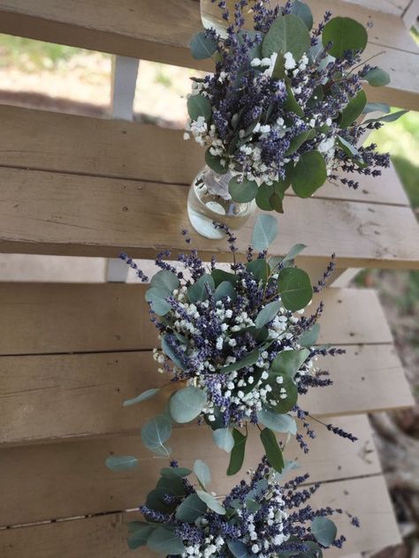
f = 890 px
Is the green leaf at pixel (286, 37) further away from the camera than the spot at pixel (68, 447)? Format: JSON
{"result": false}
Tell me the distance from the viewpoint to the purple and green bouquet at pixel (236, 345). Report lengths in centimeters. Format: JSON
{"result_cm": 90.4}
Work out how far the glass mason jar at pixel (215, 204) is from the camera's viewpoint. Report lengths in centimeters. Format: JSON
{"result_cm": 105.0}
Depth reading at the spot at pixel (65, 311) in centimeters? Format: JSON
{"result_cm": 112.0}
